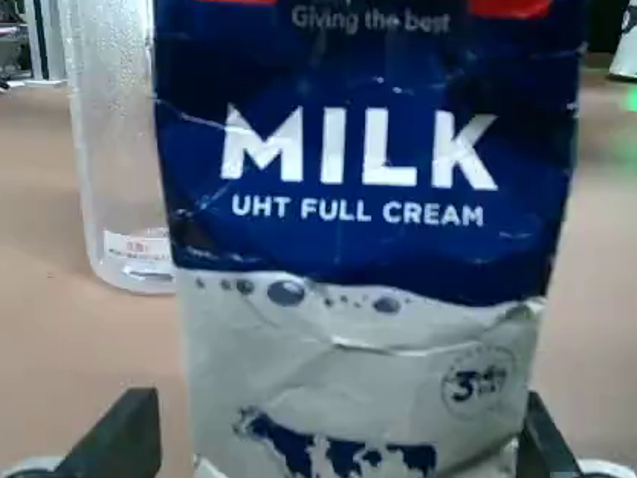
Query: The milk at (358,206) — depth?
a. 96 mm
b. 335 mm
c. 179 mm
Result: a.
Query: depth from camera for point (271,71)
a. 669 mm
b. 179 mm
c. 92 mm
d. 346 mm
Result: c.
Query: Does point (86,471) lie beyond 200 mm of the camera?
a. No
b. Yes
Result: a.
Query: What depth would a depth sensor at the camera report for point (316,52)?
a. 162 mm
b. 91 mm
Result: b.
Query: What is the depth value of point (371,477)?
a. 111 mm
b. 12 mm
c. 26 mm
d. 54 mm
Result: a.
